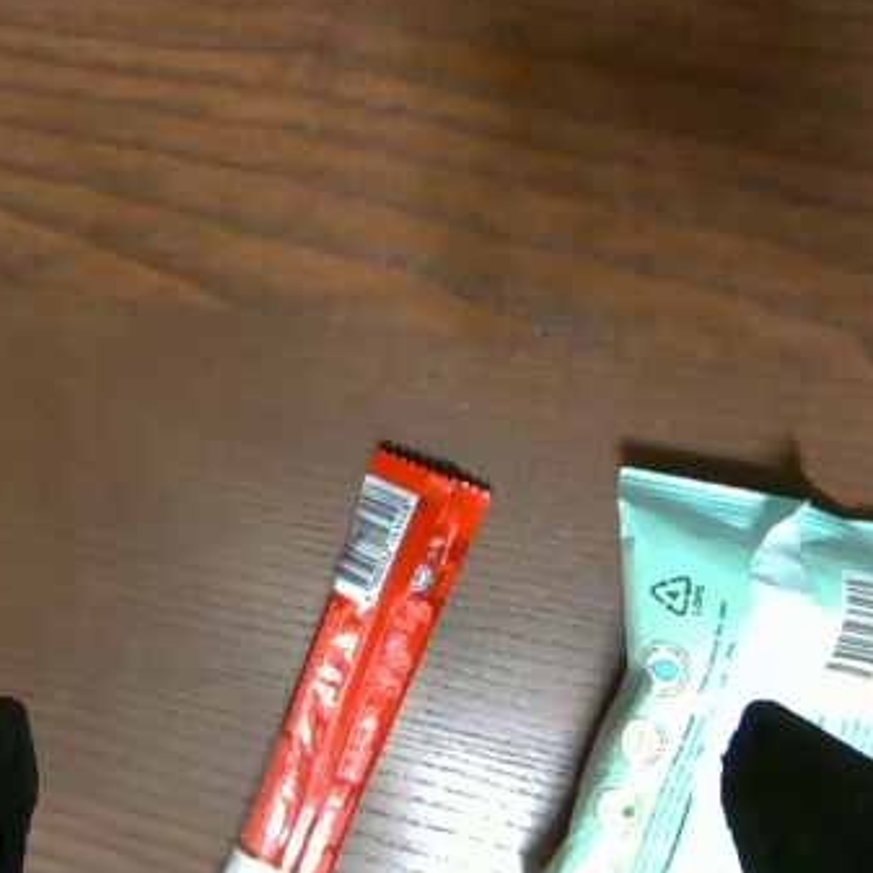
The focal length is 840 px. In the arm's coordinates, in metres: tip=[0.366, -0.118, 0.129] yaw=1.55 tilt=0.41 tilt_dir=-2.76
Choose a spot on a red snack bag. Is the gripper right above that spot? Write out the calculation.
Red snack bag: pixel (420, 511)
Where the gripper would land: (450, 540)
Gap right in the picture: about -0.007 m
Gap up in the picture: about 0.008 m
Picture right, in the arm's axes = (cos(yaw), sin(yaw)) = (cos(1.55), sin(1.55)) = (0.021, 1.000)
Picture up, in the arm's axes = (-sin(yaw), cos(yaw)) = (-1.000, 0.021)
Move = gap right * picture right + gap up * picture up = -0.007 * (0.021, 1.000) + 0.008 * (-1.000, 0.021) = (-0.008, -0.007) m
Target = tip + move = (0.366, -0.118) + (-0.008, -0.007) = (0.358, -0.125) m
Length of the move = sqrt((-0.008)^2 + (-0.007)^2) = 0.011 m
Lined up (within 0.02 m)? 0.011 < 0.02, so yes
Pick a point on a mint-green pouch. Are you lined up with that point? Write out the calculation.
Mint-green pouch: pixel (793, 604)
Where the gripper would land: (450, 540)
Gap right in the picture: about 0.081 m
Gap up in the picture: about -0.008 m
Picture right, in the arm's axes = (cos(yaw), sin(yaw)) = (cos(1.55), sin(1.55)) = (0.021, 1.000)
Picture up, in the arm's axes = (-sin(yaw), cos(yaw)) = (-1.000, 0.021)
Move = gap right * picture right + gap up * picture up = 0.081 * (0.021, 1.000) + (-0.008) * (-1.000, 0.021) = (0.010, 0.081) m
Target = tip + move = (0.366, -0.118) + (0.010, 0.081) = (0.376, -0.037) m
Length of the move = sqrt(0.010^2 + 0.081^2) = 0.082 m
Lined up (within 0.02 m)? 0.082 >= 0.02, so no
